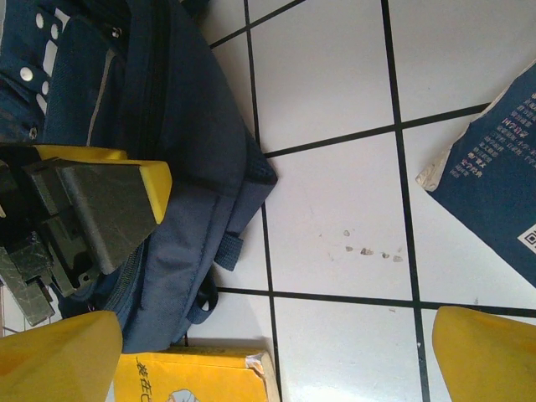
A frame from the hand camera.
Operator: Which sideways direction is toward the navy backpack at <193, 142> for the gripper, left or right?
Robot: Left
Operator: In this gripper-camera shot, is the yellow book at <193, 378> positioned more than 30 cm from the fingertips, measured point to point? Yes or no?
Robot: No
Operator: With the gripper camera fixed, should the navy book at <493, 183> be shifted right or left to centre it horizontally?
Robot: Left
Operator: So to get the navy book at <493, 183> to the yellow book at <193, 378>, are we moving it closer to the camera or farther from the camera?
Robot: Farther
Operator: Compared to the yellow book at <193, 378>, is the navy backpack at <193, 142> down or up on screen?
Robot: Up
